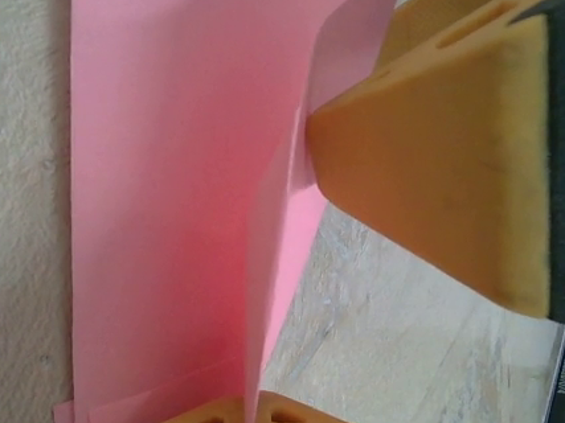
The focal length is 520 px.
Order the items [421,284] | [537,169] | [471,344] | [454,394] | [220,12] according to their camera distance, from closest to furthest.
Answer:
[537,169] → [220,12] → [421,284] → [454,394] → [471,344]

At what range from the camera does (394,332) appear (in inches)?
6.64

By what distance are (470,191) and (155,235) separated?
0.052 meters

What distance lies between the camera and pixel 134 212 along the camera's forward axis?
8.6cm

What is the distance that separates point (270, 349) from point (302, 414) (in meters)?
0.034

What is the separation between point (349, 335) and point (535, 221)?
0.299 feet

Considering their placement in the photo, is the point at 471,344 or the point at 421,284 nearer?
the point at 421,284

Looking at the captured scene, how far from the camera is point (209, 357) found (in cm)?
9.8

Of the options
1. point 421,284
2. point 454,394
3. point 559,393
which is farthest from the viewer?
point 559,393

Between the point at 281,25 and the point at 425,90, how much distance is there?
67mm

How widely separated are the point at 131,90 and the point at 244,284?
4.5 cm

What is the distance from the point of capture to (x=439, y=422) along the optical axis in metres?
0.199

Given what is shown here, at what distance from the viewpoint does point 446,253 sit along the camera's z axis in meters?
0.071

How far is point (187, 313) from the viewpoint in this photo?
9.4cm

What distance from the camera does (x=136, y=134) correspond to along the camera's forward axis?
87 mm

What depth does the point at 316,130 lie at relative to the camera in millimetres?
85

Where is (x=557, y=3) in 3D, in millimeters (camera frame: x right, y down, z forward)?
(27, -20, 53)

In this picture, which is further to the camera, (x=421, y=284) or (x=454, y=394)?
(x=454, y=394)

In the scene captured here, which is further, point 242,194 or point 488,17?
point 242,194

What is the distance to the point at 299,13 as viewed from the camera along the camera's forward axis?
12.8 centimetres

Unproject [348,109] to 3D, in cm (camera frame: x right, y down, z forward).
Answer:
(0.9, -1.5, 7.6)

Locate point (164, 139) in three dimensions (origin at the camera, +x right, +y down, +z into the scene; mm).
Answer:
(-21, -13, 92)
